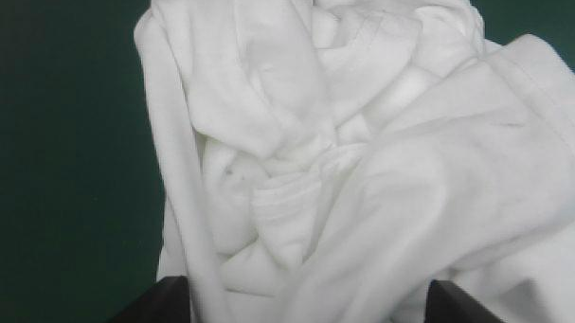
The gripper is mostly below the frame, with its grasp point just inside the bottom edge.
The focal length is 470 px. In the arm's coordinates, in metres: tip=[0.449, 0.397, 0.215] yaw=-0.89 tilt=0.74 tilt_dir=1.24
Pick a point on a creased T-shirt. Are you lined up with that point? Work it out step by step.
Creased T-shirt: pixel (321, 162)
Going straight down, the gripper lands at: (318, 311)
Error right in the image ≈ -0.006 m
Error up in the image ≈ 0.048 m
Image right, in the arm's axes = (cos(yaw), sin(yaw)) = (cos(-0.89), sin(-0.89)) = (0.629, -0.777)
Image up, in the arm's axes = (-sin(yaw), cos(yaw)) = (0.777, 0.629)
Move = error right * image right + error up * image up = -0.006 * (0.629, -0.777) + 0.048 * (0.777, 0.629) = (0.034, 0.035) m
Goal = tip + move = (0.449, 0.397) + (0.034, 0.035) = (0.483, 0.432) m
Length of the move = sqrt(0.034^2 + 0.035^2) = 0.049 m
Lined up (within 0.02 m)? 0.049 >= 0.02, so no
